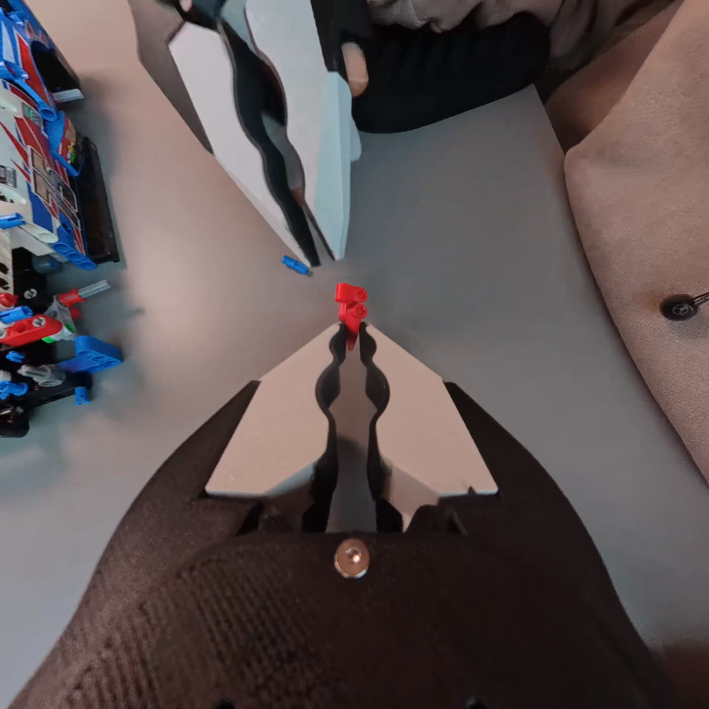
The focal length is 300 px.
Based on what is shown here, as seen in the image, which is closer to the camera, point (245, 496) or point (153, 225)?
point (245, 496)

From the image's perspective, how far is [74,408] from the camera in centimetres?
15.1

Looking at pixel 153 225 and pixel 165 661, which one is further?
pixel 153 225

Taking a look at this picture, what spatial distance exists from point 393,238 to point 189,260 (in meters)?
0.125

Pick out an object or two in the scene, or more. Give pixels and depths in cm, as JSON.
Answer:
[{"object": "grey table", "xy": [441, 230], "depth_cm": 19.1}]

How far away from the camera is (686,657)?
12.8cm

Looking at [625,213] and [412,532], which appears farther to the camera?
[625,213]

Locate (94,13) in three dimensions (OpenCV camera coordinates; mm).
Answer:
(-213, -280, 244)

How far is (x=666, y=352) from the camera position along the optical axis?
5.90 inches

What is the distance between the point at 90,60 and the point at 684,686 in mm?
509

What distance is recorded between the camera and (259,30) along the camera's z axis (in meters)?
0.107

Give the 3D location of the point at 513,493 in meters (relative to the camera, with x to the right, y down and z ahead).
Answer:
(0.034, 0.030, 0.064)

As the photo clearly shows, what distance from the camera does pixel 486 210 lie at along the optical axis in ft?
0.646

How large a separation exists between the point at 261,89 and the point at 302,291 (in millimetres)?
92

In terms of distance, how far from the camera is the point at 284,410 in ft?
0.278

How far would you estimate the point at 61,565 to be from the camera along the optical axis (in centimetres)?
13.1

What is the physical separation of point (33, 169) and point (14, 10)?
0.124m

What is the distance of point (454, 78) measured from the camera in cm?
20.7
